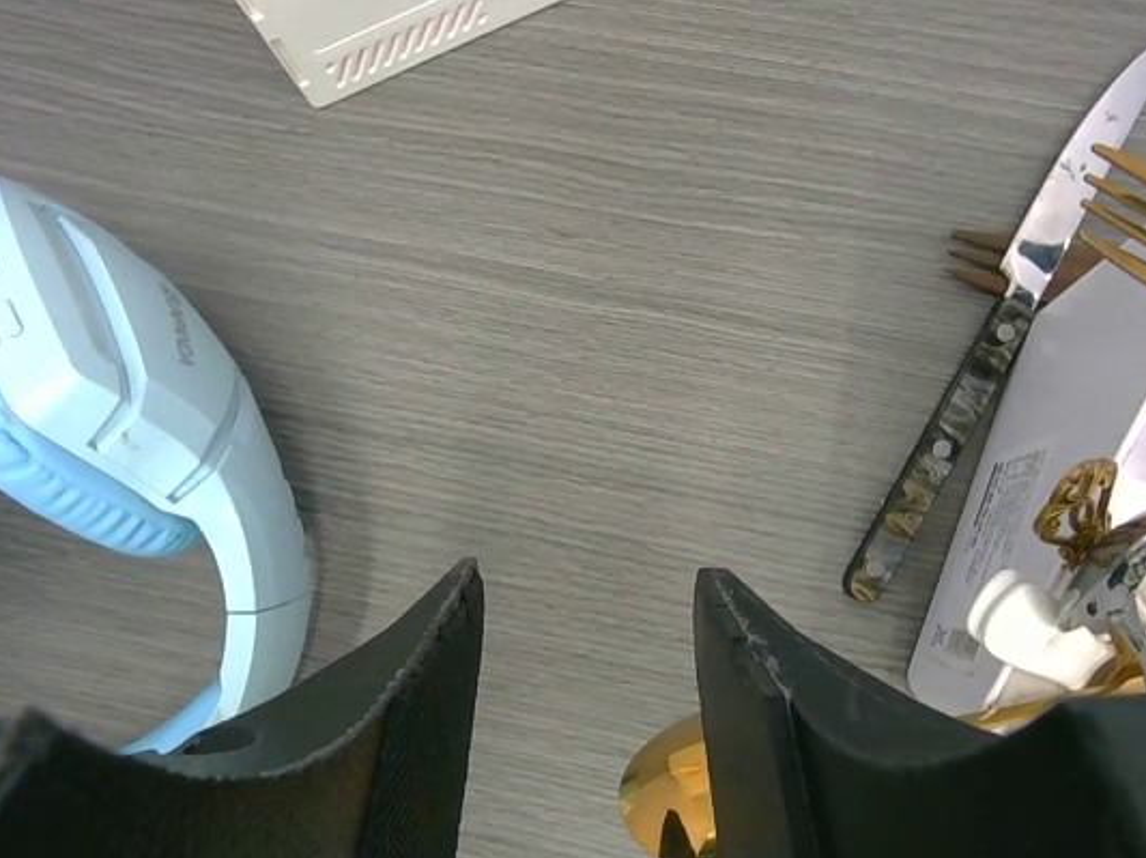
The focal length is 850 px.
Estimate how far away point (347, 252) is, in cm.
30.7
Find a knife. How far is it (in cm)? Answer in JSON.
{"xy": [1046, 233], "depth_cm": 29.1}
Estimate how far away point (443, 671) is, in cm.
10.8
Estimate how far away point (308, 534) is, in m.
0.295
